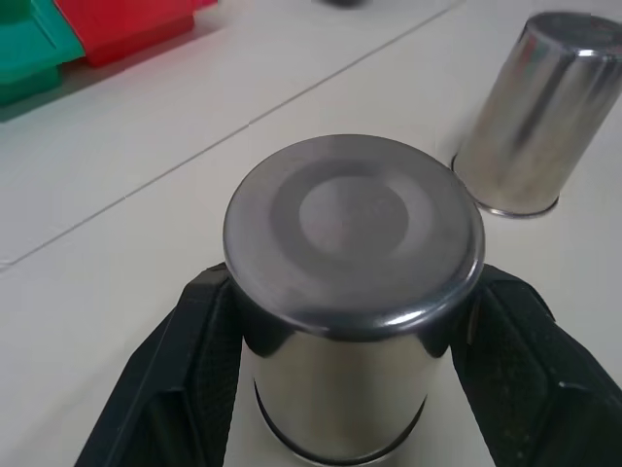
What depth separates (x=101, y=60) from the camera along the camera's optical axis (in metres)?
0.28

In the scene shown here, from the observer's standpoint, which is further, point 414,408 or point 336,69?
point 336,69

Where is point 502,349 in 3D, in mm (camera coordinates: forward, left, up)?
(66, -33, -20)

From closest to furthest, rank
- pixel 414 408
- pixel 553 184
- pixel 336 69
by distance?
pixel 414 408
pixel 553 184
pixel 336 69

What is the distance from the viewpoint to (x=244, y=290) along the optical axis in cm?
6.7

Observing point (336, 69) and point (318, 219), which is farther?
point (336, 69)

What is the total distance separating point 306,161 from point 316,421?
0.06 meters

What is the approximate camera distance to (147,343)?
0.07 metres

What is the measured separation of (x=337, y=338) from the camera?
63 millimetres

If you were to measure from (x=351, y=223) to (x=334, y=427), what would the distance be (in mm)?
48

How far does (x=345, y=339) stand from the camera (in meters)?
0.06

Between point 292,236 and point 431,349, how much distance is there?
3.3cm

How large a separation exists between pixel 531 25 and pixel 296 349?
16.7cm

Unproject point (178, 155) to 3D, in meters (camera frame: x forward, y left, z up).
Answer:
(0.224, 0.078, 0.047)

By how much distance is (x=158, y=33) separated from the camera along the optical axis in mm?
299

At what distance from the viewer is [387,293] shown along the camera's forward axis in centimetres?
6.5

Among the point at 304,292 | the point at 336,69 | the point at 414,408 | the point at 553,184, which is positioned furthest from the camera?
the point at 336,69

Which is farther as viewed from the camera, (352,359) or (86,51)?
(86,51)

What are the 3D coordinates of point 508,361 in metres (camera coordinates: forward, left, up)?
(0.065, -0.034, -0.022)

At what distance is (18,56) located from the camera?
233 mm

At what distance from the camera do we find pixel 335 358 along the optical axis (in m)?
0.07

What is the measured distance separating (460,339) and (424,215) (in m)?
0.03

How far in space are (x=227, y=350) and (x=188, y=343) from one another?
0.045 ft
